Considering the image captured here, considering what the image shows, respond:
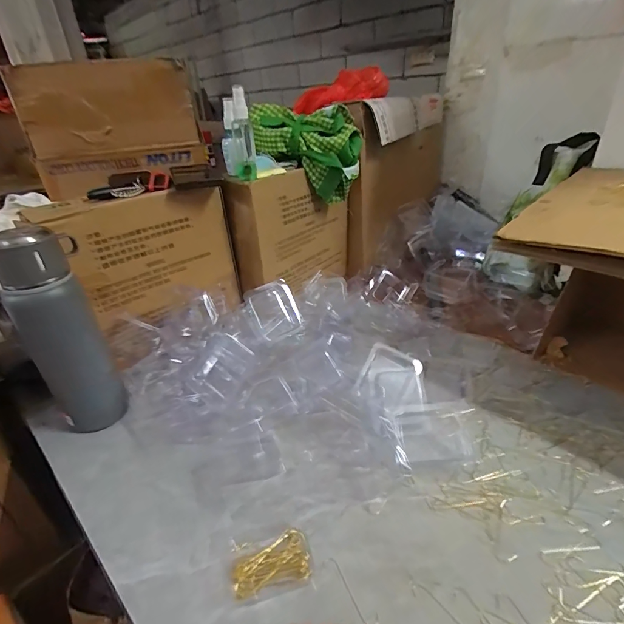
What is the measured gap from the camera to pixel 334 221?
32.09 inches

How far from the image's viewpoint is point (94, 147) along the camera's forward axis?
73.2 cm

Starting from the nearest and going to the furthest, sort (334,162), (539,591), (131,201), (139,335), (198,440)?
(539,591)
(198,440)
(131,201)
(139,335)
(334,162)

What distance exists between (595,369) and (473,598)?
41.7cm

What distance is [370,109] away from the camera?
0.74 meters

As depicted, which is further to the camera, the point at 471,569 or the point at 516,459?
the point at 516,459

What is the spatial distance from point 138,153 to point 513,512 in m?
0.86

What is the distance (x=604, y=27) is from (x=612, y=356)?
0.63 m

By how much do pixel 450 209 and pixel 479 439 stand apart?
64.9cm

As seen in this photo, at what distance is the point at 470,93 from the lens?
3.016ft

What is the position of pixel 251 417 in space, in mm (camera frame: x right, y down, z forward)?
(-81, 141, 488)

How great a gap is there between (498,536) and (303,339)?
357 millimetres

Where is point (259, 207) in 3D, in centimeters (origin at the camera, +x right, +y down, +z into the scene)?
(-9.3, -18.5, 64.8)

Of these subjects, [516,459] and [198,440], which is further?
[198,440]

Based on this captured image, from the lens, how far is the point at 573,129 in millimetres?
791

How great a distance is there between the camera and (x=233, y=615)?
1.046 feet

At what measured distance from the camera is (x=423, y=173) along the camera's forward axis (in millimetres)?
933

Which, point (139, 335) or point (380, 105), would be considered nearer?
point (139, 335)

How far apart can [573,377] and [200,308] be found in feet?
2.00

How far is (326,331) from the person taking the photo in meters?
0.62

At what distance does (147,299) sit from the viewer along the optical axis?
61.8 cm

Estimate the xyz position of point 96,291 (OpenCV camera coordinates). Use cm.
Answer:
(-32.6, -3.2, 55.4)

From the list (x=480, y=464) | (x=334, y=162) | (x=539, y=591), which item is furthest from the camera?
(x=334, y=162)
